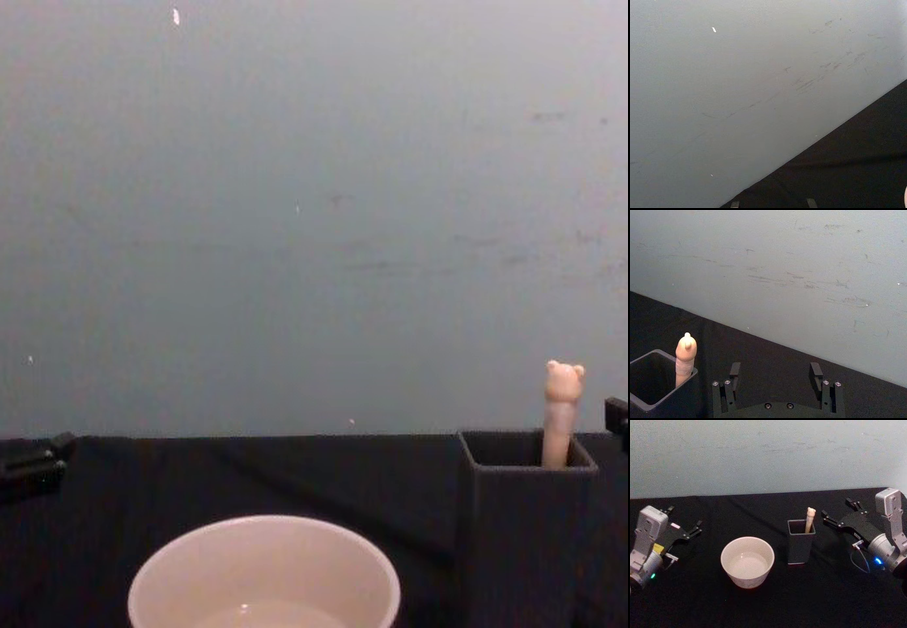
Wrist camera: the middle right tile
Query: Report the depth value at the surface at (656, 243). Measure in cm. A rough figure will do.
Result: 52 centimetres
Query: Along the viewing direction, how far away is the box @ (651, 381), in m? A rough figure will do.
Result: 0.19 metres
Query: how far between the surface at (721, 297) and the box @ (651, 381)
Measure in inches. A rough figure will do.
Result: 13 inches
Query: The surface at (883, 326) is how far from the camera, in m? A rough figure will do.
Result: 0.34 metres
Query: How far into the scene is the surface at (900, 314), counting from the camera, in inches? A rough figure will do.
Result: 13 inches
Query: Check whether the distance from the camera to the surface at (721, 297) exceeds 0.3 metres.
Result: Yes
